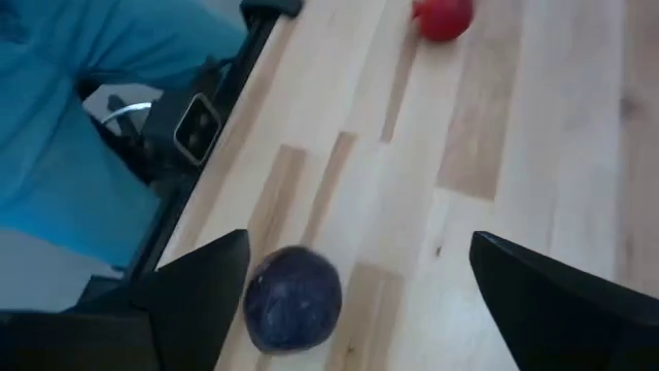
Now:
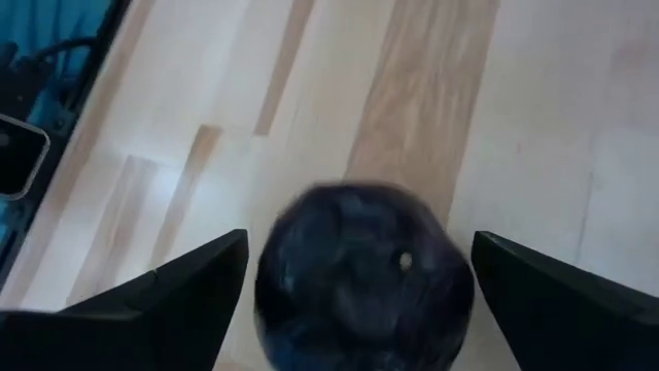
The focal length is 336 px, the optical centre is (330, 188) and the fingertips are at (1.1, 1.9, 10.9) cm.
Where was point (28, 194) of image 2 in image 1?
[203, 161]
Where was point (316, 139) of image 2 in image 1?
[420, 150]
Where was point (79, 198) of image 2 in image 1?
[242, 169]
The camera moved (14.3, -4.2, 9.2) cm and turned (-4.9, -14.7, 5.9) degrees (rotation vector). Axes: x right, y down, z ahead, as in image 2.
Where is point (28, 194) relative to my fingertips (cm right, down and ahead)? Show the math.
Match in image 1: (203, 161)
Lens distortion: small
Without the rotation = (203, 161) rotated by (4.9, 14.7, -5.9) degrees = (291, 143)
Disparity in x = 291 − 28 = 263 px
Pixels from centre = 291 − 330 = -39 px
Depth = (focal length × move right − pixels from centre × move ahead) / disparity = (336 × 14.3 − (-39) × 9.2) / 263 = (4804.8 − (-358.8)) / 263 = 5163.6 / 263 = 19.6 cm
Right of the camera ≈ -17.9 cm
Down from the camera ≈ 0.4 cm
From the fingertips = (right, down, depth) − fingertips = (-17.9, 0.4, 19.6) − (1.1, 1.9, 10.9) = (-19.0, -1.5, 8.7) cm
If I closed now, would that point be between the fingertips? no
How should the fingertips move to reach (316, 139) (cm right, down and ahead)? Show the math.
Match in image 1: (420, 150)
Lens distortion: small
Without the rotation = (420, 150) rotated by (4.9, 14.7, -5.9) degrees = (517, 99)
Disparity in x = 517 − 316 = 201 px
Pixels from centre = 517 − 330 = 187 px
Depth = (focal length × move right − pixels from centre × move ahead) / disparity = (336 × 14.3 − 187 × 9.2) / 201 = (4804.8 − 1720.4) / 201 = 3084.4 / 201 = 15.3 cm
Right of the camera = (x − centre x) × depth / focal length = (316 − 330) × 15.3 / 336 = -0.6 cm
Down from the camera = (y − centre y) × depth / focal length = (139 − 188) × 15.3 / 336 = -2.2 cm
From the fingertips = (right, down, depth) − fingertips = (-0.6, -2.2, 15.3) − (1.1, 1.9, 10.9) = (-1.7, -4.1, 4.4) cm
If I closed now, would that point be between the fingertips? no
